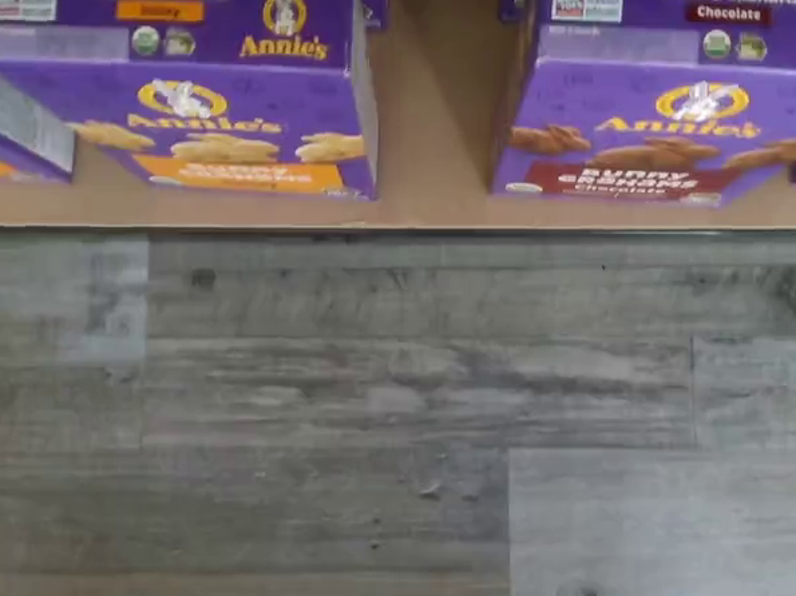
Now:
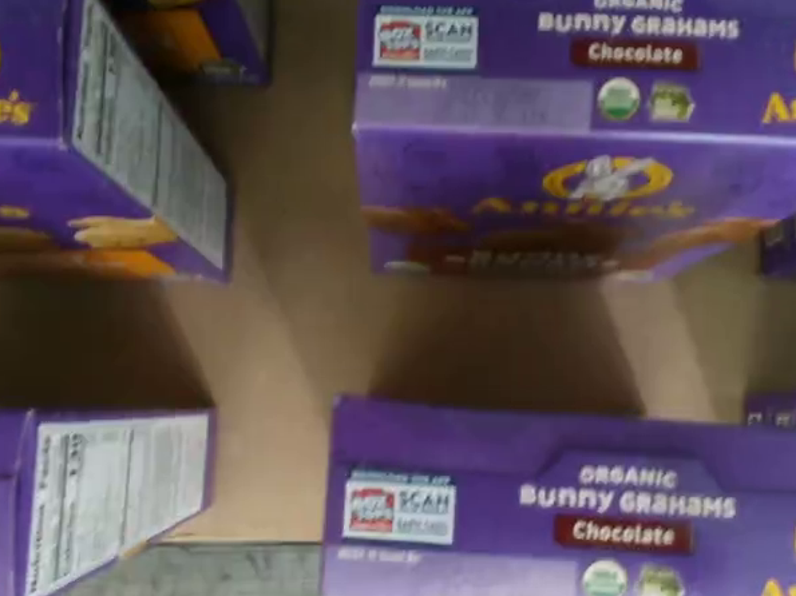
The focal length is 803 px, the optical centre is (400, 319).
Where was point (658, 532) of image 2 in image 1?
[750, 13]
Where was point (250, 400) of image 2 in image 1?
[404, 120]
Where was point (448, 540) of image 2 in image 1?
[617, 21]
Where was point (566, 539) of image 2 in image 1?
[692, 18]
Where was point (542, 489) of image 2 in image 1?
out of view
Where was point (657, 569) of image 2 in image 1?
[750, 36]
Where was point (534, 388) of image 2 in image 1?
hidden
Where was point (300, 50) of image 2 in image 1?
out of view
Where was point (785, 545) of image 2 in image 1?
out of view
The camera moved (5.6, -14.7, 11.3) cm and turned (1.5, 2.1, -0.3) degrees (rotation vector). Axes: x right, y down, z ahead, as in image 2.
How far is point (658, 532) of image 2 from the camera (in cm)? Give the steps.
Match in image 1: (750, 13)
Lens distortion: small
Without the rotation = (750, 13) rotated by (-1.5, -2.1, 0.3) degrees = (714, 43)
Parallax in y = 43 - 532 = -489 px
Pixels from centre = 43 - 319 = -276 px
Depth = (focal length * move down - pixels from centre * move ahead) / parallax = (803 * (-14.7) - (-276) * 11.3) / (-489) = (-11804.1 - (-3118.8)) / (-489) = -8685.3 / (-489) = 17.8 cm
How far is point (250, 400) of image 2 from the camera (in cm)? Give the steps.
Match in image 1: (404, 120)
Lens distortion: small
Without the rotation = (404, 120) rotated by (-1.5, -2.1, 0.3) degrees = (376, 142)
Parallax in y = 142 - 400 = -258 px
Pixels from centre = 142 - 319 = -177 px
Depth = (focal length * move down - pixels from centre * move ahead) / parallax = (803 * (-14.7) - (-177) * 11.3) / (-258) = (-11804.1 - (-2000.1)) / (-258) = -9804 / (-258) = 38.0 cm
